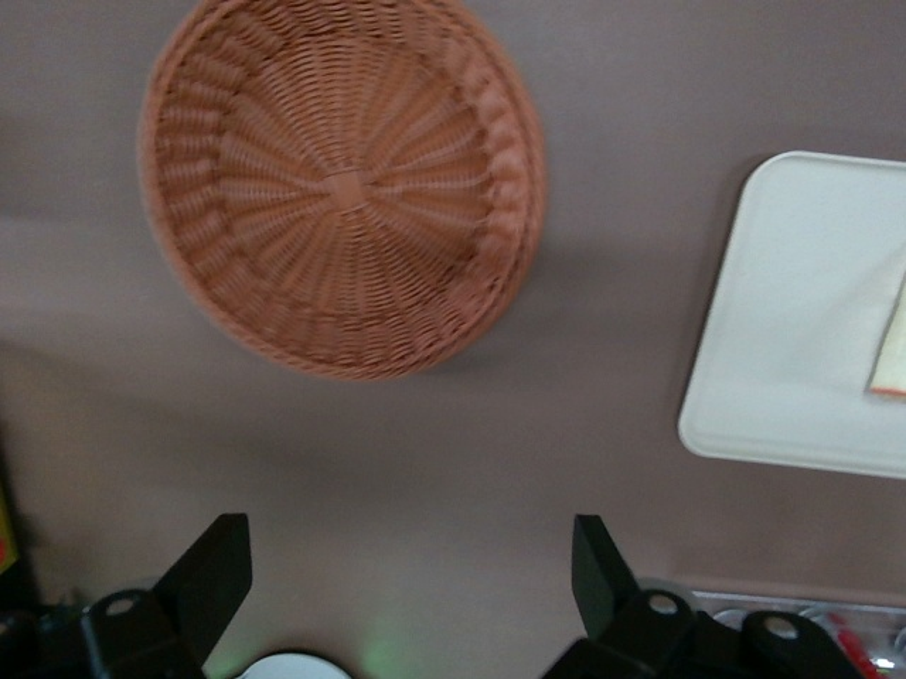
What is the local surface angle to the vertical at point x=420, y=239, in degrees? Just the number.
88
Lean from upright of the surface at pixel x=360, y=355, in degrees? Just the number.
35
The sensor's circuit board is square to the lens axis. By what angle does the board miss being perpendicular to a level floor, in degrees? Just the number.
70
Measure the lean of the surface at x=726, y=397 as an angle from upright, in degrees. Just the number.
89
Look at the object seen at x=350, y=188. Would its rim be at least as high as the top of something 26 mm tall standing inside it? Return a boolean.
True
